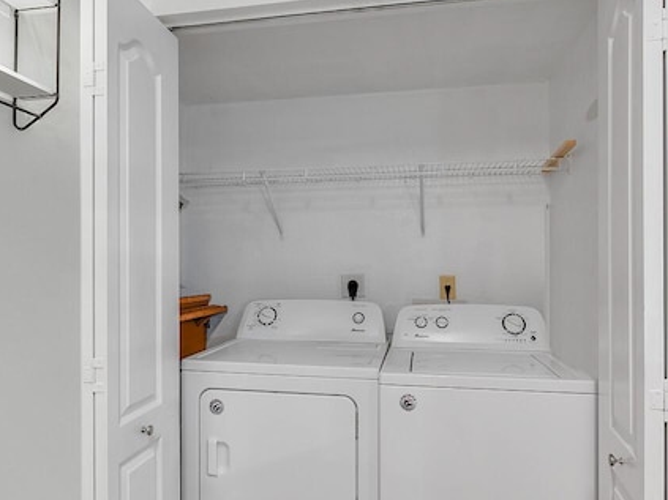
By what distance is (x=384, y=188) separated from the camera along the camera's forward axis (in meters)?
2.58

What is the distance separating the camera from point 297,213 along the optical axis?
8.77 feet

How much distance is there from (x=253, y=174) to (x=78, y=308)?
3.84ft

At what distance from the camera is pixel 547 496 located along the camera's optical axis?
155 cm

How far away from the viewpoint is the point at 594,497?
1540mm

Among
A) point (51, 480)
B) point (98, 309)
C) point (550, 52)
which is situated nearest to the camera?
point (98, 309)

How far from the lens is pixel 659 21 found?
1095 mm

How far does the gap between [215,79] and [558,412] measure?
2.14 meters

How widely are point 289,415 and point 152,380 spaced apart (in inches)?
20.0

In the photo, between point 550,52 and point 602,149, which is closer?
point 602,149

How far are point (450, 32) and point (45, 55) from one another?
146 cm

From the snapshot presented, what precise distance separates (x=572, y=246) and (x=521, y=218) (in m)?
0.55

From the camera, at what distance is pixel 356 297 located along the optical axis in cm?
259

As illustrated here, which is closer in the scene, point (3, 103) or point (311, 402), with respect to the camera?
point (3, 103)

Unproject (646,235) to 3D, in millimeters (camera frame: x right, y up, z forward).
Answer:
(714, 31, 1082)

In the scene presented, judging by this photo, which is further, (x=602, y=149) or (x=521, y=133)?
(x=521, y=133)

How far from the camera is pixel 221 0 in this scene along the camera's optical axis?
5.35 feet

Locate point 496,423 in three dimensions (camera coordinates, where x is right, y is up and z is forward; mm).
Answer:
(554, -593, 1587)

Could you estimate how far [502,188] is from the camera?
2.46 metres

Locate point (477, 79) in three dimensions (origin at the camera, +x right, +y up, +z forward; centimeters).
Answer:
(72, 85, 242)

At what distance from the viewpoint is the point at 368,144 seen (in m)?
2.62

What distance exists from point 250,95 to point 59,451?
1943 millimetres

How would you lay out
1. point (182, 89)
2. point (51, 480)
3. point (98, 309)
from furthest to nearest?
point (182, 89)
point (51, 480)
point (98, 309)
